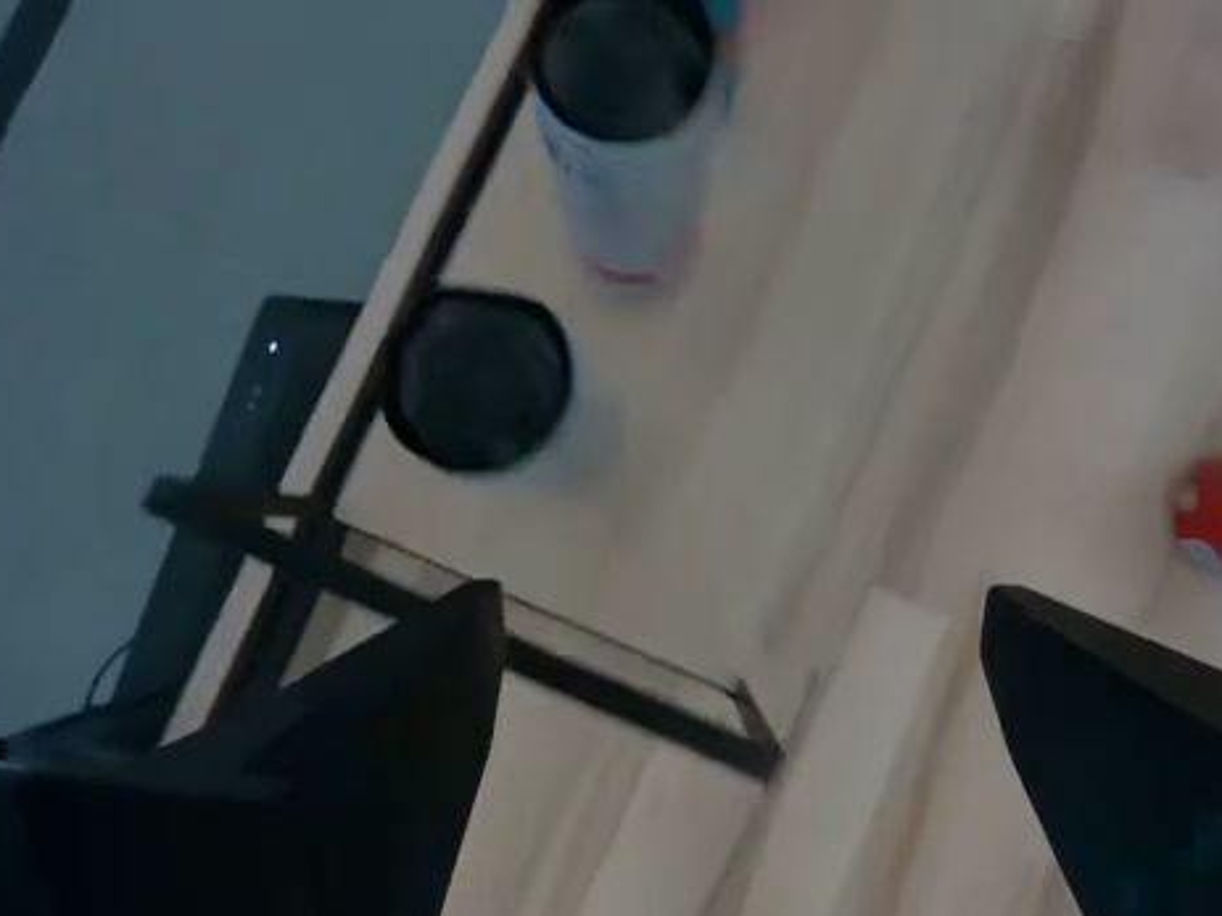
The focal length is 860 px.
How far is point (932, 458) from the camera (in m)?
0.44
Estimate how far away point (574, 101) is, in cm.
24.1
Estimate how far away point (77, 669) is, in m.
1.21
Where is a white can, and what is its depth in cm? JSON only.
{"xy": [626, 175], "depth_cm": 25.8}
